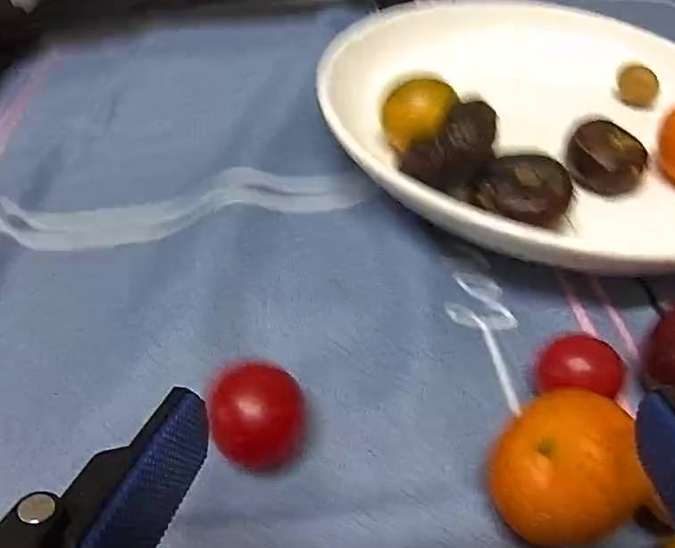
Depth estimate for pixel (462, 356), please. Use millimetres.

I'd say 182 millimetres.

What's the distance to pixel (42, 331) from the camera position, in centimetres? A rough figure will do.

About 20 centimetres.

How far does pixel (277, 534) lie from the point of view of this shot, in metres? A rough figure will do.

Approximately 0.14 metres.

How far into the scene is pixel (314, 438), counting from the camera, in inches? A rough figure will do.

Roughly 7 inches from the viewpoint.

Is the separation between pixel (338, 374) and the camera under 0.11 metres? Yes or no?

No

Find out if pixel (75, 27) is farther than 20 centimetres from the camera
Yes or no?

Yes

